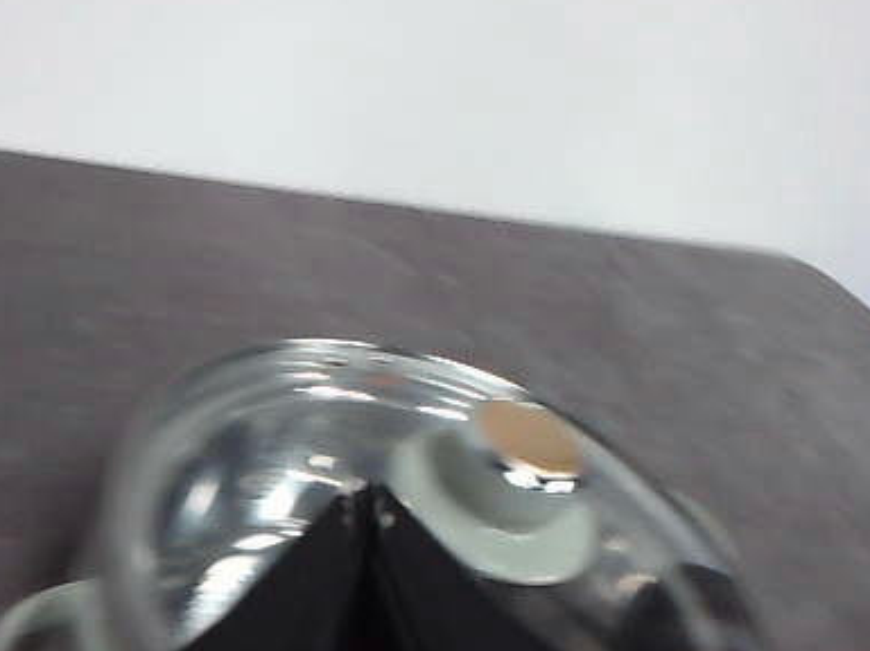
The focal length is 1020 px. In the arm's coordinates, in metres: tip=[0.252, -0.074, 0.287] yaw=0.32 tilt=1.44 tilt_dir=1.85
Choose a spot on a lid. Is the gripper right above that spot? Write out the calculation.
Lid: pixel (238, 473)
Spot straight below the gripper: below the picture
Offset right in the picture ≈ 0.003 m
Offset up in the picture ≈ 0.212 m
Picture right, in the arm's axes = (cos(yaw), sin(yaw)) = (cos(0.32), sin(0.32)) = (0.949, 0.315)
Picture up, in the arm's axes = (-sin(yaw), cos(yaw)) = (-0.315, 0.949)
Move = offset right × picture right + offset up × picture up = 0.003 × (0.949, 0.315) + 0.212 × (-0.315, 0.949) = (-0.064, 0.202) m
Target = tip + move = (0.252, -0.074) + (-0.064, 0.202) = (0.188, 0.128) m
Length of the move = √((-0.064)² + 0.202²) = 0.212 m
Lined up (within 0.02 m)? 0.212 ≥ 0.02, so no
